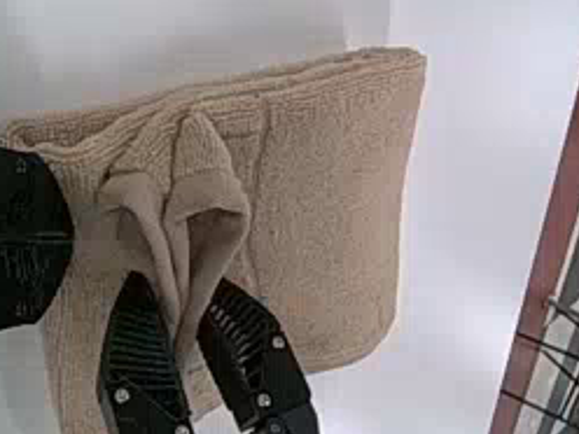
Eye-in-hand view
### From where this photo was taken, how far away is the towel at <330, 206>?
0.261 m

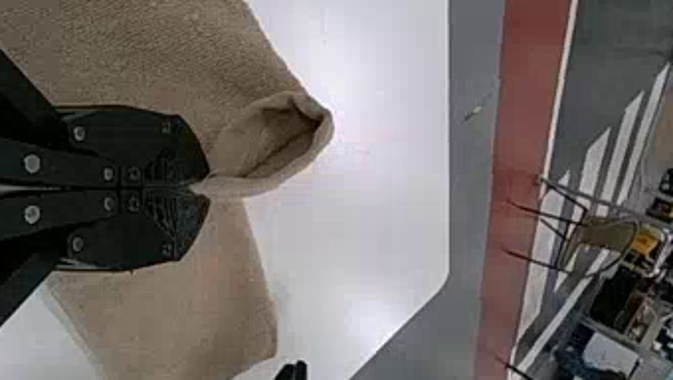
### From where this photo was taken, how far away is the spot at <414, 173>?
0.628 m

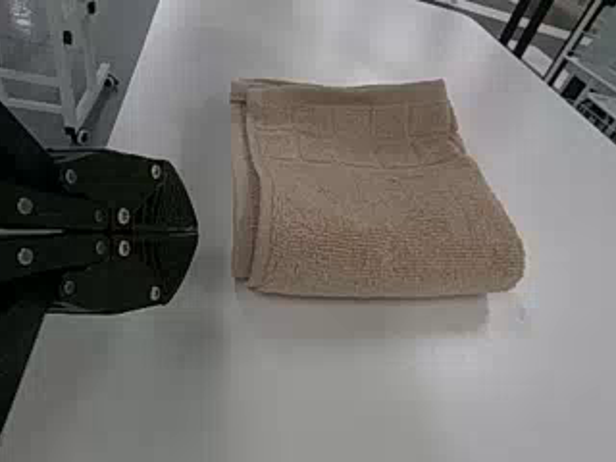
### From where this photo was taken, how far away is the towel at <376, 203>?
0.262 m

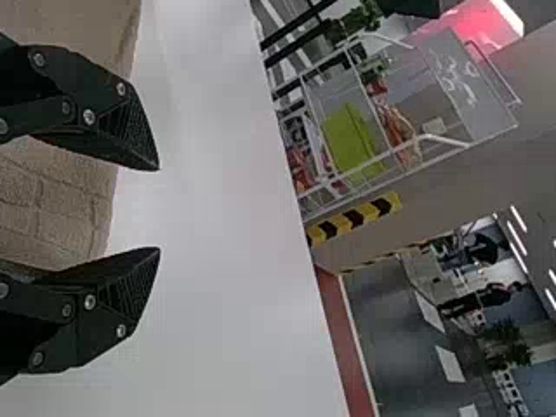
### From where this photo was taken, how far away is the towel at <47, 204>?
0.223 m

